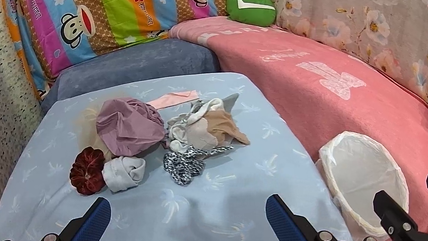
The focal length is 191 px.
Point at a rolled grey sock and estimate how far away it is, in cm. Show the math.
Position in the image: (124, 173)
Opposite edges: (120, 156), (130, 188)
Size in pixels = sqrt((130 - 120)**2 + (188 - 156)**2) = 34 px
Real size ~ 5.0 cm
Depth = focal length * real size / size in pixels = 191 * 5.0 / 34 = 28.1 cm
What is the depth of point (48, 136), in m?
0.411
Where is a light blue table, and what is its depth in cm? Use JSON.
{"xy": [215, 234], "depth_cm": 22.5}
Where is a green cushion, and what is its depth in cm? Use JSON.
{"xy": [251, 5], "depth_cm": 97.3}
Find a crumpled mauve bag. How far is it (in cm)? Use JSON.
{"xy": [129, 129], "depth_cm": 26.6}
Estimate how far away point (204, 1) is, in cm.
94.5
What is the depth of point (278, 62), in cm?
52.6
